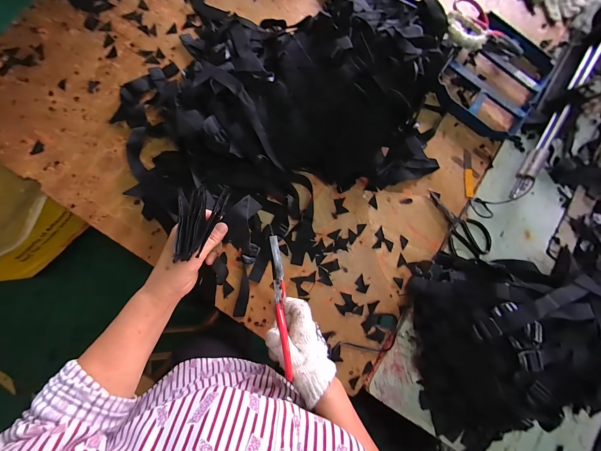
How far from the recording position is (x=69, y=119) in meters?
0.520

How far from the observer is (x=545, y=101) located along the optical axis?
23.51 inches

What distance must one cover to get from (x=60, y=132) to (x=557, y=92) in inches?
41.94

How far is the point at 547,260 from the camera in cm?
58.5

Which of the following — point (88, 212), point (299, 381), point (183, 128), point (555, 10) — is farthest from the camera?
point (555, 10)

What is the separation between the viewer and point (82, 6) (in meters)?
0.544

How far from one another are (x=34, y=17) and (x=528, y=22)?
1109mm

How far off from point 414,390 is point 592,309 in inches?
13.50

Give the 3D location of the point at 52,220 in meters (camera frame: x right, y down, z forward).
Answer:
(-0.885, -0.018, 0.932)

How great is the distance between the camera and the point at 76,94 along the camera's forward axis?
528 millimetres

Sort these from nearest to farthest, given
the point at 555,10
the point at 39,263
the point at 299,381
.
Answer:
the point at 299,381 < the point at 555,10 < the point at 39,263

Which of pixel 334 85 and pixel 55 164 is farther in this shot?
pixel 55 164

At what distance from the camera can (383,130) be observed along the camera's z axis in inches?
18.39

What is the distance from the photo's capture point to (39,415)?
26.3 cm

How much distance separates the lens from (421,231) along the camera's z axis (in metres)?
0.583

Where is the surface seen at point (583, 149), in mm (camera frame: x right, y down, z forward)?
(640, -172, 591)

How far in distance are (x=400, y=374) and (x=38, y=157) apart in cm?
84.1

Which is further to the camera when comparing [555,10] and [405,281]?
[555,10]

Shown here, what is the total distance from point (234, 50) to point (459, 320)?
64.8 centimetres

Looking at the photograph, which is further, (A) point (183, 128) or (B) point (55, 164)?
(B) point (55, 164)

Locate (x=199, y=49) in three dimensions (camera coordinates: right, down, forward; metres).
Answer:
(-0.209, -0.365, 0.541)

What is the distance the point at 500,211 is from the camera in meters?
0.588

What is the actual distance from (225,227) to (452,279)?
43.2 centimetres
